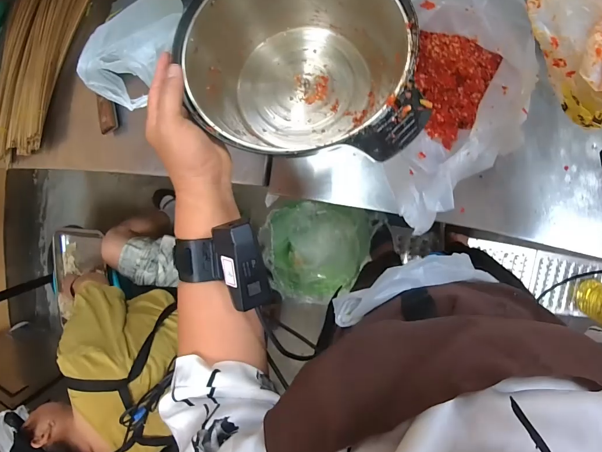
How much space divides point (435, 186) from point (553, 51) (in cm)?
18.2

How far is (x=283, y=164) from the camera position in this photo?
1.799 ft

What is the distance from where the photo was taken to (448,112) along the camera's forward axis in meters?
0.392

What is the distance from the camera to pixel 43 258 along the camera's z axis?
151.5cm

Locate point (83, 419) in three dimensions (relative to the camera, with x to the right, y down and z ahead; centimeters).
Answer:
(-49.1, 38.1, 58.2)

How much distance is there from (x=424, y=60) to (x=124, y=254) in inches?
35.41

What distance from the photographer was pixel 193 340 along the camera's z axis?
0.308 meters

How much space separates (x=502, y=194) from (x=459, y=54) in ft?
0.693

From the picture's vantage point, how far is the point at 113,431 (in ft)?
1.894

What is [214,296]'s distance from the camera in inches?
12.00

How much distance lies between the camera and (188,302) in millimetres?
308

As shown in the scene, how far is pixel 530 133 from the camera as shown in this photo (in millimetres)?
421

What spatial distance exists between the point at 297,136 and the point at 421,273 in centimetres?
24.1

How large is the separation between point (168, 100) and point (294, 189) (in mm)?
329

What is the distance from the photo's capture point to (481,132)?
34.3 centimetres

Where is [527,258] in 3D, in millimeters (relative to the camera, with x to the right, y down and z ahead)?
(894, 114, 1218)

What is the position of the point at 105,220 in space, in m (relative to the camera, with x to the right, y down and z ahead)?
(-0.852, -0.045, 1.391)
